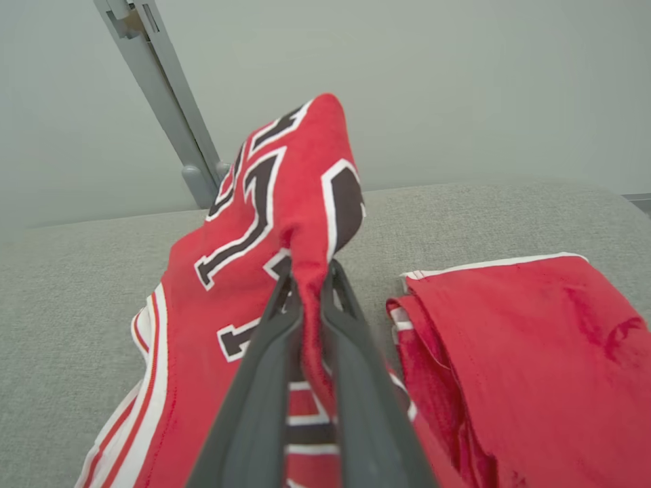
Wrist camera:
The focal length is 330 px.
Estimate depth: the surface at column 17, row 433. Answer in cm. 21.4
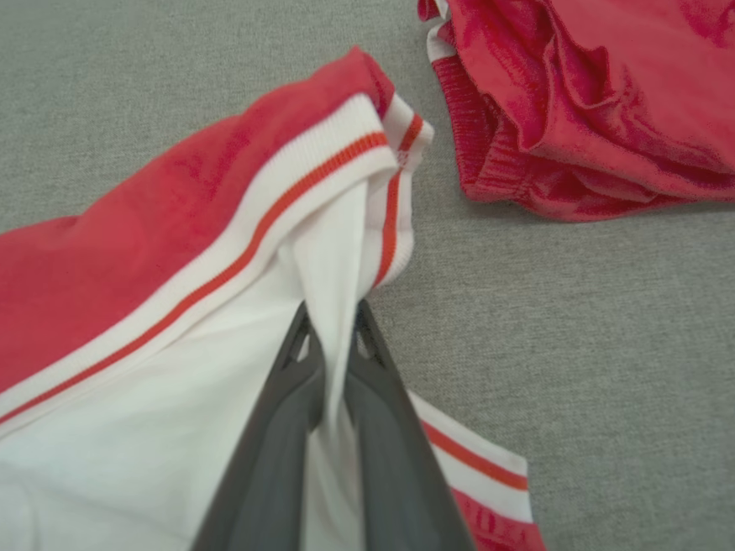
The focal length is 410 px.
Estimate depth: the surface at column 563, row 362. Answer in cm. 15.6
